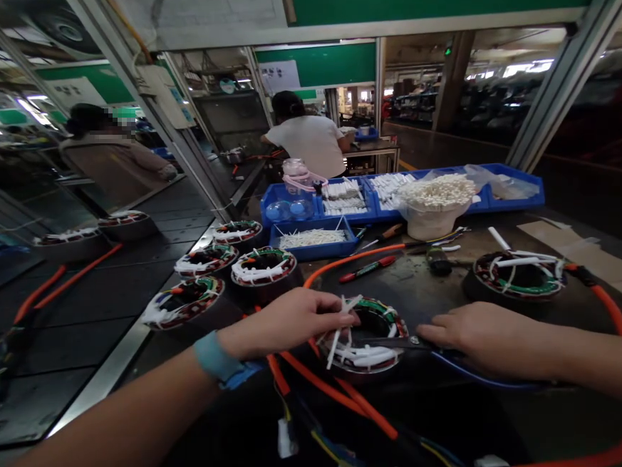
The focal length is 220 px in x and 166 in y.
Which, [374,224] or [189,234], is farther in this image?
[189,234]

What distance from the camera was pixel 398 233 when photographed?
56.8cm

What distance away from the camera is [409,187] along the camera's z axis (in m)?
0.462

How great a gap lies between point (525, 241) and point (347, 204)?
1.556 ft

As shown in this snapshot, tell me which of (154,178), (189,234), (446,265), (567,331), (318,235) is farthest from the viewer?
(154,178)

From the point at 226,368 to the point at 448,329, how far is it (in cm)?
20.6

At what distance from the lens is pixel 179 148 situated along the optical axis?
0.584 m

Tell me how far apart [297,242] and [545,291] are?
18.73 inches

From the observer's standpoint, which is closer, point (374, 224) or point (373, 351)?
point (373, 351)

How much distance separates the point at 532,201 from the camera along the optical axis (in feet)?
1.823

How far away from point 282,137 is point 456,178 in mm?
1219

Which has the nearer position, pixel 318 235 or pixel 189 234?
pixel 318 235

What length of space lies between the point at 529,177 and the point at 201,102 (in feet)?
7.675

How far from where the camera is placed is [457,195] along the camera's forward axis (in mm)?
421

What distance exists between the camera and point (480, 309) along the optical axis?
206 millimetres

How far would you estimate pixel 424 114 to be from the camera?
17.894 ft

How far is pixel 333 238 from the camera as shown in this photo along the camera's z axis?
1.898ft

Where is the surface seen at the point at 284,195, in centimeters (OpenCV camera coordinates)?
(-8.8, -17.3, 78.6)

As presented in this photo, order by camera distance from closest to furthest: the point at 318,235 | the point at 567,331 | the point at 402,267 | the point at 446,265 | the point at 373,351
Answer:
1. the point at 567,331
2. the point at 373,351
3. the point at 446,265
4. the point at 402,267
5. the point at 318,235

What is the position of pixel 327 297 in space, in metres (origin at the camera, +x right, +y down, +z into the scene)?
(0.018, 0.091, 0.239)

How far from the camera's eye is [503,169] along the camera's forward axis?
0.662 metres

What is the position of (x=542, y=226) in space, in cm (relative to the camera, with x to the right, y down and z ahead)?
(60.1, -2.4, 50.4)

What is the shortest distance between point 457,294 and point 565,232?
1.323ft
